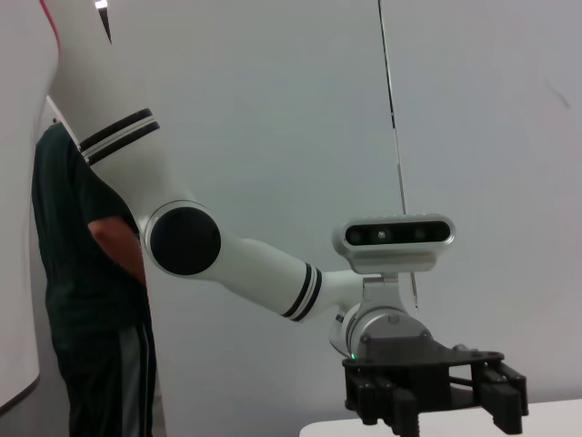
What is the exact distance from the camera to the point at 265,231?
79.4 cm

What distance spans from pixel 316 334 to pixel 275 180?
0.750 feet

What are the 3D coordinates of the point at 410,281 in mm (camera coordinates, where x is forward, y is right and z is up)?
(782, 161, -88)

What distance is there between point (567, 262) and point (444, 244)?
0.45 m

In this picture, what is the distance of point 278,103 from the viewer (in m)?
0.79

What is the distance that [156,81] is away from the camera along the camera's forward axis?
80.4cm

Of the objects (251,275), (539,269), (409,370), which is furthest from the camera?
(539,269)

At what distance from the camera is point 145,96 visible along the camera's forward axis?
31.76 inches

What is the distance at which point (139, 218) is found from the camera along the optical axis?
0.46m

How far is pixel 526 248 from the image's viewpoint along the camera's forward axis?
76.7 centimetres

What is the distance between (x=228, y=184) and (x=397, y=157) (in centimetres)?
24.5

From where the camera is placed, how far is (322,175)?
787 millimetres

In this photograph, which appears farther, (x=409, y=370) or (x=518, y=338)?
(x=518, y=338)

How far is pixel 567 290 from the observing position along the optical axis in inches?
29.98

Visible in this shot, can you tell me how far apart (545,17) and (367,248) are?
546mm

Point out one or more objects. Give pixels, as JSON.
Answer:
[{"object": "person", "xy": [92, 301]}]

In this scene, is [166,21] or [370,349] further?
[166,21]

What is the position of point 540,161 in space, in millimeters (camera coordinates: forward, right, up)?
(764, 335, 80)
